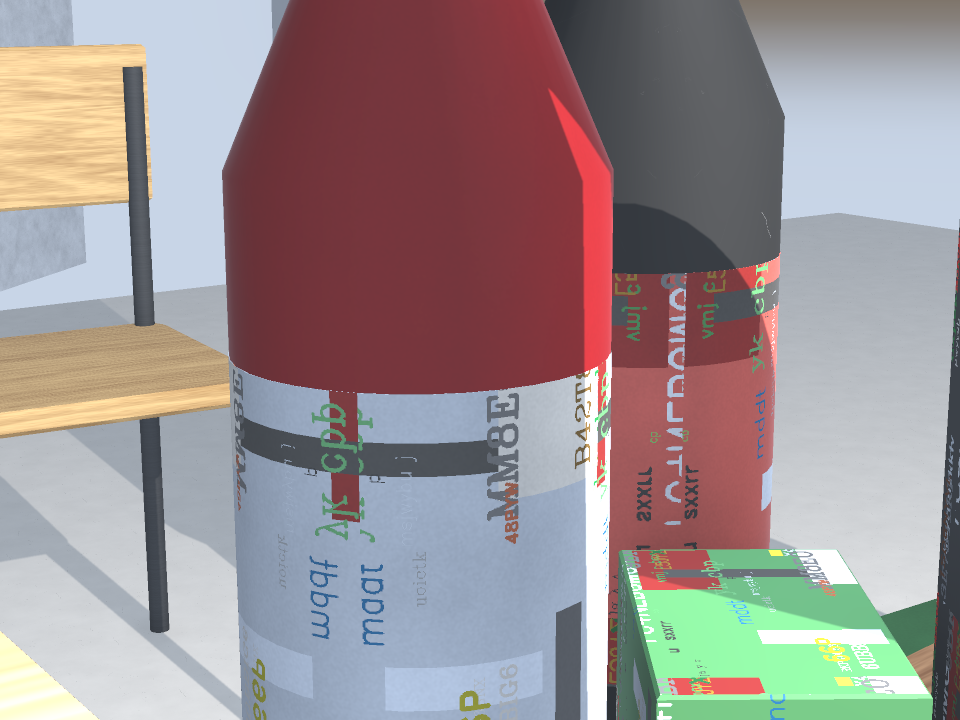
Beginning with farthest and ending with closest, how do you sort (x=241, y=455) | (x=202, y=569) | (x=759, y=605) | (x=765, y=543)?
(x=202, y=569) → (x=765, y=543) → (x=759, y=605) → (x=241, y=455)

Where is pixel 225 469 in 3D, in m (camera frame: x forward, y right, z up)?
(3.280, -0.499, -0.215)

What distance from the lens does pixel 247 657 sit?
0.33 meters

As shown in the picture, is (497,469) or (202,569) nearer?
(497,469)

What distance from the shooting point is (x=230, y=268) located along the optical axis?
0.32 m

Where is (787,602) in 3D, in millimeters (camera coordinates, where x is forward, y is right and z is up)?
(388, 71, -56)

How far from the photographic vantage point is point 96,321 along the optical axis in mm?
4705

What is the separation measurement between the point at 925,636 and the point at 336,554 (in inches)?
13.02

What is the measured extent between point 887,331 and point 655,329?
4.25 m

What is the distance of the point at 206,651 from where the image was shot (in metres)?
2.39

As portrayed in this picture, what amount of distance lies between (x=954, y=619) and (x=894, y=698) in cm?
4.5

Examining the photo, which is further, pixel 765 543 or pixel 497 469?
pixel 765 543

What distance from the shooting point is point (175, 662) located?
235.4cm

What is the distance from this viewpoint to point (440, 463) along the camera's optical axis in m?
0.30

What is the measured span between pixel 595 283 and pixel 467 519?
0.166ft

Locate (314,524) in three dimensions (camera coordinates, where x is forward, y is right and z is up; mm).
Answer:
(308, -30, -30)

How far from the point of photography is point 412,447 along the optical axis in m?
0.30

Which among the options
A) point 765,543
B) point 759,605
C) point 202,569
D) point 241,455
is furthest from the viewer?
point 202,569

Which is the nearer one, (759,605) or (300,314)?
(300,314)

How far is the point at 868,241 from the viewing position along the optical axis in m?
6.07

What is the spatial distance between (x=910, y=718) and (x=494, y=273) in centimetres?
12.9

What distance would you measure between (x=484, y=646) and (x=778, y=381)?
12.247 feet

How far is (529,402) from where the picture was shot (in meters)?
0.30
